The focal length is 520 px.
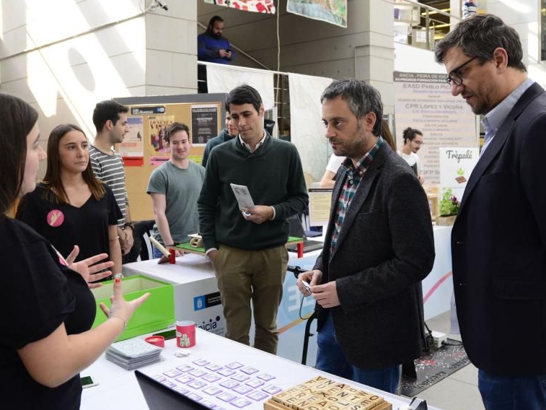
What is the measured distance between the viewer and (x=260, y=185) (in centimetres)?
265

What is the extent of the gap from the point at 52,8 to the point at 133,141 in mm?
2850

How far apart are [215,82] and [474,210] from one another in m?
5.06

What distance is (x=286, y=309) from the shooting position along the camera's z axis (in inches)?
129

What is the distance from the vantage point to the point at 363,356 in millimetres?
1665

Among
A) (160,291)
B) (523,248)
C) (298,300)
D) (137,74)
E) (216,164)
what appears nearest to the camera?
(523,248)

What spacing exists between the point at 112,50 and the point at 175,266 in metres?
3.63

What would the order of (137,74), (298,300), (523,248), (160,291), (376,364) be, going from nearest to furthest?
1. (523,248)
2. (376,364)
3. (160,291)
4. (298,300)
5. (137,74)

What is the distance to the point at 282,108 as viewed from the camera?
7.46 m

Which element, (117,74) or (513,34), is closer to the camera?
(513,34)

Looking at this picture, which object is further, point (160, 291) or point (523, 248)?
point (160, 291)

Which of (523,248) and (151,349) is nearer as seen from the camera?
(523,248)

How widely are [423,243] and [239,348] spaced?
0.73 meters

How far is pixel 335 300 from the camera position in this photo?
1671 millimetres

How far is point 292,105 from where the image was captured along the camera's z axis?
729cm

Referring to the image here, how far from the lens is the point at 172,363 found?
1713 millimetres

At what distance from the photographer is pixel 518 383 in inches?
55.8

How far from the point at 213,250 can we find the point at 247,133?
2.06 ft

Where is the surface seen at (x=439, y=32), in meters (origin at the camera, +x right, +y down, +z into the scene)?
(4.24, -4.38, 13.26)

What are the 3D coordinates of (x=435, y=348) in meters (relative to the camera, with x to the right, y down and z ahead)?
(1.21, 1.07, 3.87)

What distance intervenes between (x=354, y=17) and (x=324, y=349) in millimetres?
7181

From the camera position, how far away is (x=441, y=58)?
5.21 ft

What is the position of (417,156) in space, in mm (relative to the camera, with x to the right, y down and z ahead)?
(1672, -553, 5995)
